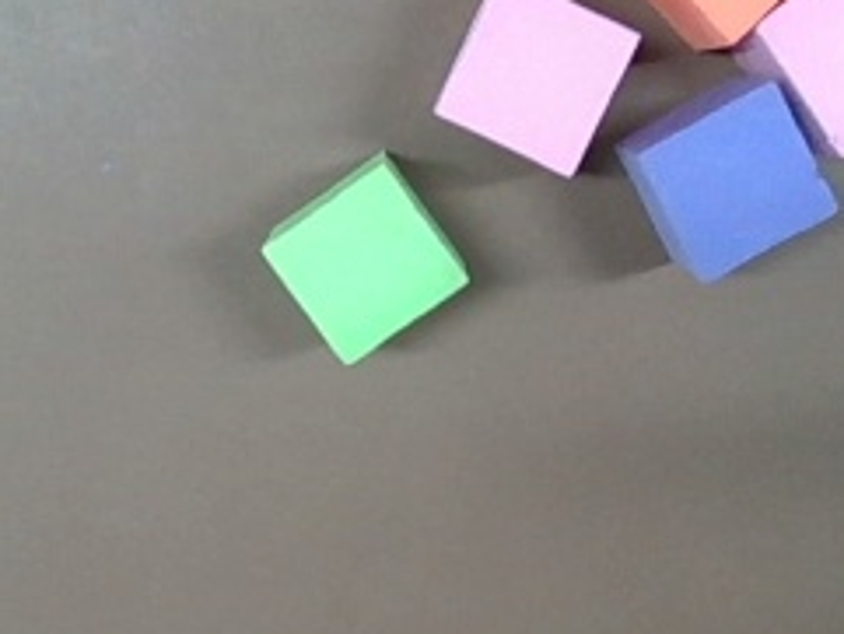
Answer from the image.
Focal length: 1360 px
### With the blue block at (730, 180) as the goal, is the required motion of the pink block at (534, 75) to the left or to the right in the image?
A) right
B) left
A

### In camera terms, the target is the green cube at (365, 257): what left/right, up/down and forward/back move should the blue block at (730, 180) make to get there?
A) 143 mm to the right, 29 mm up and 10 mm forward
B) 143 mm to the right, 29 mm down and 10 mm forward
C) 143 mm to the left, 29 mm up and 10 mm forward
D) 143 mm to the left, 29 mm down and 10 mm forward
D

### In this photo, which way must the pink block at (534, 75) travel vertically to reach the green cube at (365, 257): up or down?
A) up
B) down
B

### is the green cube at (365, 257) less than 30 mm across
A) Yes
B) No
B

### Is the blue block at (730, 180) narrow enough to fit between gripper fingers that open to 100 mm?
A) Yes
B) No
A

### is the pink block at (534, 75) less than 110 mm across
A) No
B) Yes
B

